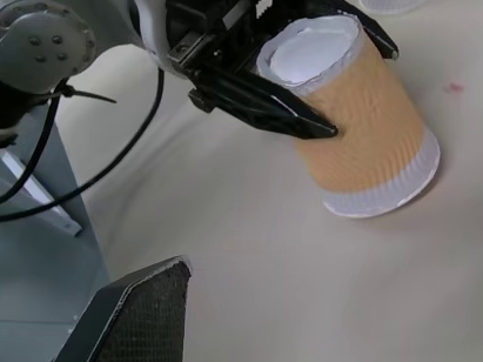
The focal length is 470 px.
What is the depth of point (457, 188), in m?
0.258
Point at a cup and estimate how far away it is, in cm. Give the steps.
Pixel: (373, 133)
Opposite edges: (302, 18), (399, 207)
Size in the image = sqrt((399 - 302)^2 + (207 - 18)^2) = 212 px
True size: about 11.3 cm
Distance from the camera = focal length * true size / size in the image = 470 * 11.3 / 212 = 25.1 cm
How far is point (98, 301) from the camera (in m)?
0.075
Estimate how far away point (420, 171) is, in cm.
25.7
